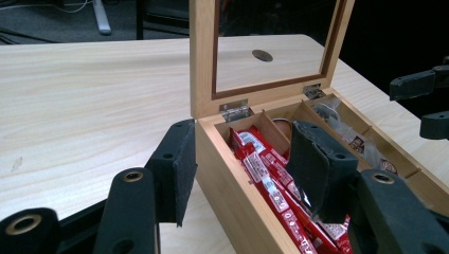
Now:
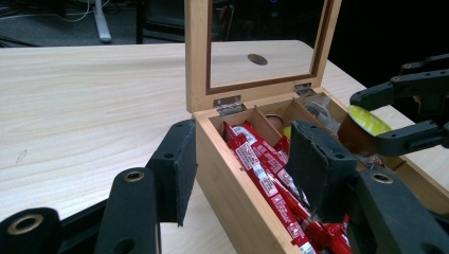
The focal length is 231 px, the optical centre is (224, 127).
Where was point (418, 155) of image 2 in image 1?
[430, 158]
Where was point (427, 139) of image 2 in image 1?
moved
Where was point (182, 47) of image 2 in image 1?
[185, 43]
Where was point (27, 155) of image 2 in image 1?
[22, 163]
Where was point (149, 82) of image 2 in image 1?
[151, 81]
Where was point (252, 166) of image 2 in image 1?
[261, 179]
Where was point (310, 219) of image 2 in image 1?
[324, 238]
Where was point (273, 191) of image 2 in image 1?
[284, 205]
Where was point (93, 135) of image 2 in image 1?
[92, 141]
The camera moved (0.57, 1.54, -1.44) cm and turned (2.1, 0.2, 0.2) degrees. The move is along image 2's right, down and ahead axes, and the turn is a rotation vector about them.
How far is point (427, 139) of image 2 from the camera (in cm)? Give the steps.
Match in image 1: it moved, so can't triangulate
Estimated depth ≈ 17.9 cm
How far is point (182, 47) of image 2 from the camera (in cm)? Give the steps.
Match in image 1: (185, 43)
Lens distortion: small
Without the rotation = (185, 43) rotated by (-2.1, -0.2, -0.2) degrees = (184, 53)
Disparity in y = 53 - 47 = 6 px, too small to triangulate
Estimated depth ≈ 48.6 cm
